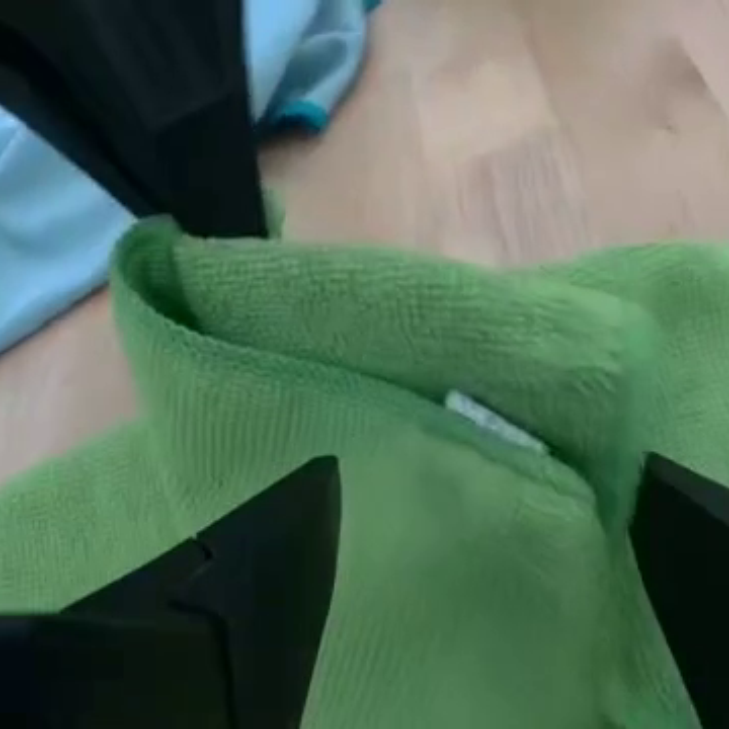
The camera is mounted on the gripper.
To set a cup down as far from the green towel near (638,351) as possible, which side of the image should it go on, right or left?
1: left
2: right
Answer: 1: left
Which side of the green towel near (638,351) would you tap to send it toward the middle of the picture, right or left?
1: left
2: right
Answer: 2: right
